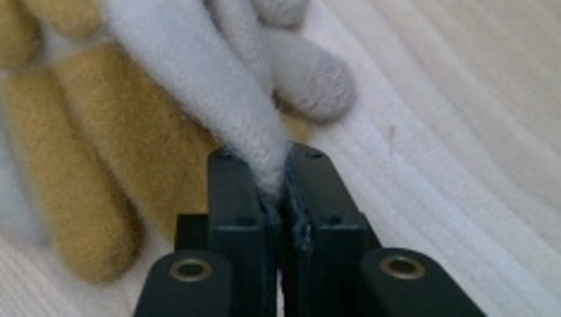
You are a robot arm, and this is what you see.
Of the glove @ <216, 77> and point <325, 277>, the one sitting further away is the glove @ <216, 77>.
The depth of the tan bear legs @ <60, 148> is 0.119 m.
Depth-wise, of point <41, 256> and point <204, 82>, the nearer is point <204, 82>.
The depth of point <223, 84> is 0.101 m.
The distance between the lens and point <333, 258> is 0.077 m.
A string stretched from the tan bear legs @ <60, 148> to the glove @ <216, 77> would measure 0.046 m.
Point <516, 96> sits 0.183 m from the camera.
